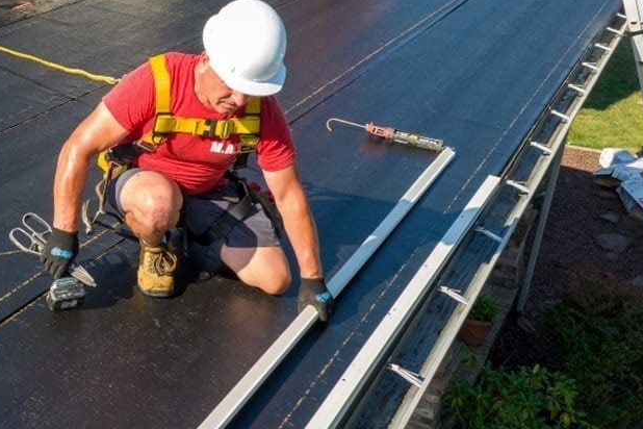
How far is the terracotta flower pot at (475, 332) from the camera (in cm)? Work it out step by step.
Opposite edges: (481, 321), (469, 346)
Actual span ≈ 22.7 cm
Span in pixels = √((481 - 469)² + (346 - 321)²) = 28 px
Focal length ≈ 830 px
Distance from the camera = focal length × actual span / span in pixels = 830 × 22.7 / 28 = 672.9 cm
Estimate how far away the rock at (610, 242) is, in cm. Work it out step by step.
Opposite edges: (594, 237), (629, 244)
Actual span ≈ 38.9 cm
Span in pixels = √((629 - 594)² + (244 - 237)²) = 36 px
Distance from the camera = focal length × actual span / span in pixels = 830 × 38.9 / 36 = 896.9 cm
